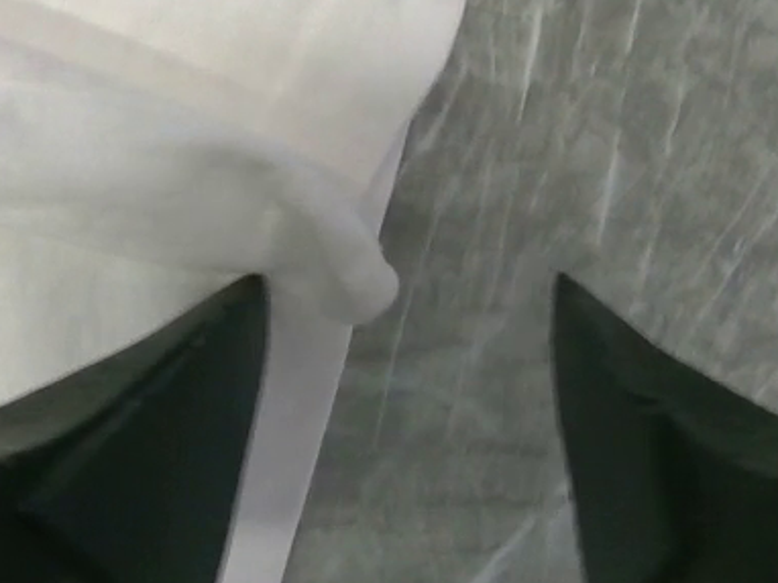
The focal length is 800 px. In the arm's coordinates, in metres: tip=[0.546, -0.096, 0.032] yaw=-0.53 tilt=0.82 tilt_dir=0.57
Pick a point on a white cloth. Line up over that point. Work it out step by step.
White cloth: pixel (84, 84)
Spot straight below the gripper: (384, 284)
Offset right in the picture ≈ -0.052 m
Offset up in the picture ≈ 0.040 m
Picture right, in the arm's axes = (cos(yaw), sin(yaw)) = (cos(-0.53), sin(-0.53)) = (0.863, -0.506)
Picture up, in the arm's axes = (-sin(yaw), cos(yaw)) = (0.506, 0.863)
Move = offset right × picture right + offset up × picture up = -0.052 × (0.863, -0.506) + 0.040 × (0.506, 0.863) = (-0.025, 0.061) m
Target = tip + move = (0.546, -0.096) + (-0.025, 0.061) = (0.521, -0.035) m
Length of the move = √((-0.025)² + 0.061²) = 0.066 m
Lined up before the move (within 0.02 m)? 0.066 ≥ 0.02, so no
